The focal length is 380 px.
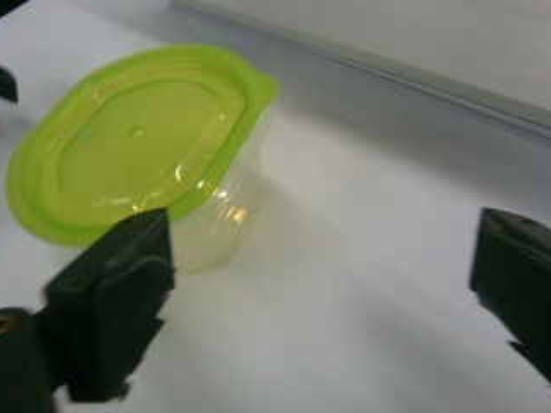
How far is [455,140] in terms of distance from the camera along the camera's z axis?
0.595 ft

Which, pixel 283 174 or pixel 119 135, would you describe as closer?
pixel 119 135

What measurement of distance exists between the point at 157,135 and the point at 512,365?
0.161 meters

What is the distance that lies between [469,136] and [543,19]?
0.261ft

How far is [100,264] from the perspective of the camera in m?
0.069

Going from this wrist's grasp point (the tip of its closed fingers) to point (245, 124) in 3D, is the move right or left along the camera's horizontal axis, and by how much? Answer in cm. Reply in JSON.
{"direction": "left", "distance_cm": 2.5}

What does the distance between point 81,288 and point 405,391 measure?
115 mm

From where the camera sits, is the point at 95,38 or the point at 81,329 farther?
the point at 95,38

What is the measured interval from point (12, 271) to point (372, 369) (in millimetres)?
197

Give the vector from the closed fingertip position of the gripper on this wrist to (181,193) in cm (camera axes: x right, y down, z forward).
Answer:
(-4.8, -1.1, 2.7)

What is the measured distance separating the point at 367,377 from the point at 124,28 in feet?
1.114

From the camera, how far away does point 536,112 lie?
0.163 meters

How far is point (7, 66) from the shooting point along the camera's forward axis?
1.139 feet

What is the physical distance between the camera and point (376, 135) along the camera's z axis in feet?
0.643

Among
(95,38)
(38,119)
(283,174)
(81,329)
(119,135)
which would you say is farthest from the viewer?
(95,38)

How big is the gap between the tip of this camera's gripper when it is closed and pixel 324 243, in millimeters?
59

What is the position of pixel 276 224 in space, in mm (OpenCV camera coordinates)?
(1, 9, 181)

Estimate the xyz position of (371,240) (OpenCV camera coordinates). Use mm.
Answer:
(42, 15, 164)

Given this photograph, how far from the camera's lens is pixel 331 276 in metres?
0.160

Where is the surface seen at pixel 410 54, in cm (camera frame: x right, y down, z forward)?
(7.4, -8.3, 20.0)

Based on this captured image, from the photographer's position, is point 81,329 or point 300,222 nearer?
point 81,329

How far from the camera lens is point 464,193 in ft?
0.541

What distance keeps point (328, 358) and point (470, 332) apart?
54 mm

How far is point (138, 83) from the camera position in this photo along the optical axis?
0.180m

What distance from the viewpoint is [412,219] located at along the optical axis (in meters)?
0.164

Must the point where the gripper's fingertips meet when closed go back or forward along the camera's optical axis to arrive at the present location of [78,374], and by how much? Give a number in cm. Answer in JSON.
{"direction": "back", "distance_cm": 4.7}

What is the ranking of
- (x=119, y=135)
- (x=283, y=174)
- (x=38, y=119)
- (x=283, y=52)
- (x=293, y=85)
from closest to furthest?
(x=119, y=135) → (x=283, y=174) → (x=293, y=85) → (x=283, y=52) → (x=38, y=119)
